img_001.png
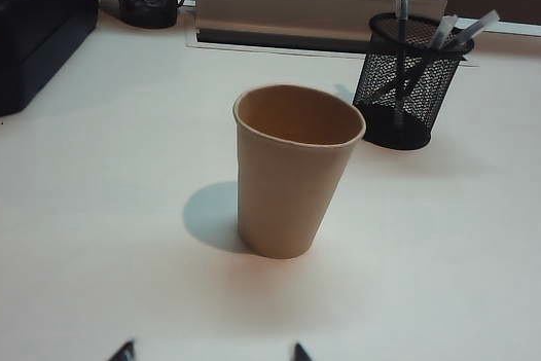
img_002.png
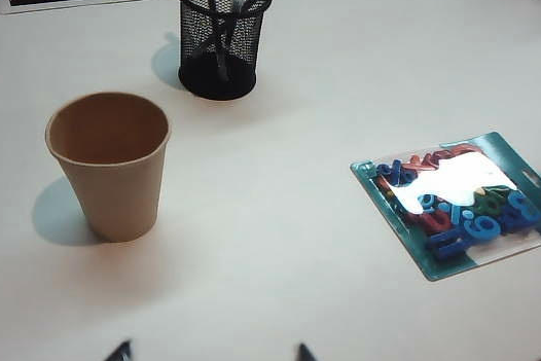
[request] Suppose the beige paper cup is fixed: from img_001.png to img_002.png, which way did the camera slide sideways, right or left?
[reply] Right.
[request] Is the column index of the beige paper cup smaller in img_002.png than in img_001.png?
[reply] Yes.
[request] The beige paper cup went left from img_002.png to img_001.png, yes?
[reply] No.
